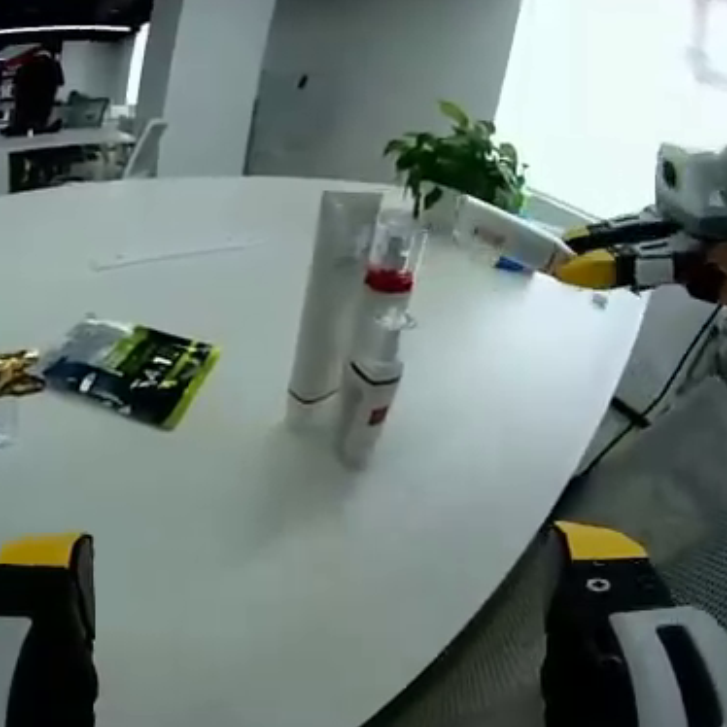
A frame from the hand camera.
The real-world width of the white tube at (348, 214) is close to 1.5 inches.
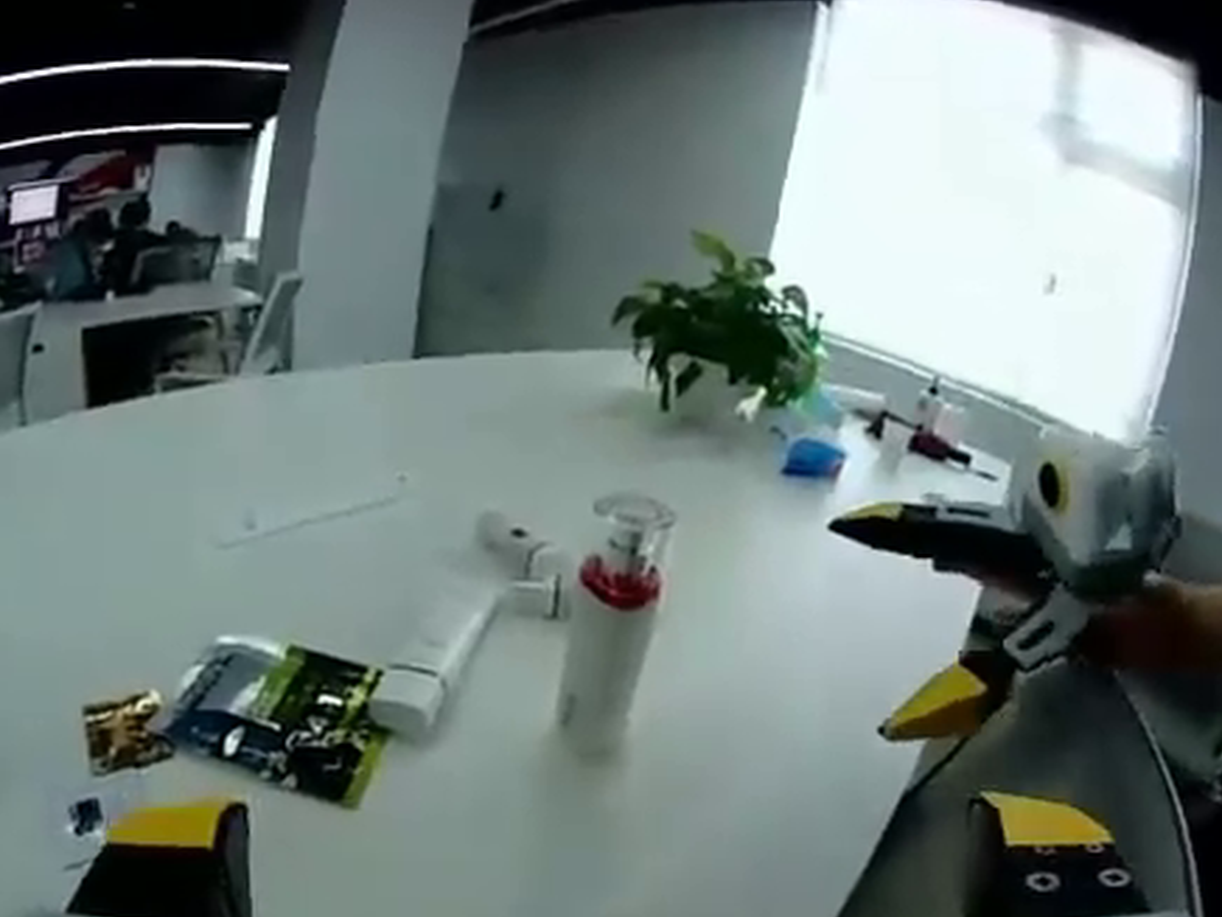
The real-world width of the small bottle at (615, 601) is close to 1.8 inches.
